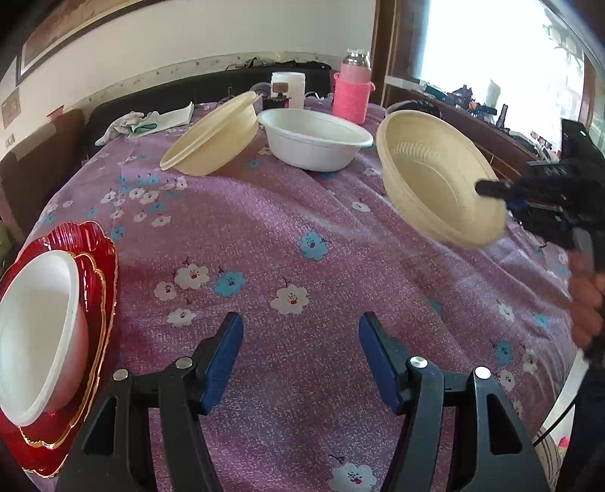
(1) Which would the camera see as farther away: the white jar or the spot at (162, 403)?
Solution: white jar
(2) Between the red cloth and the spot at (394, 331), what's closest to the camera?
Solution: Not visible
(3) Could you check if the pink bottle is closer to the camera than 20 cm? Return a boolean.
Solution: False
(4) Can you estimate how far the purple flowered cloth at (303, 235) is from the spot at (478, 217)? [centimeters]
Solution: 17.3
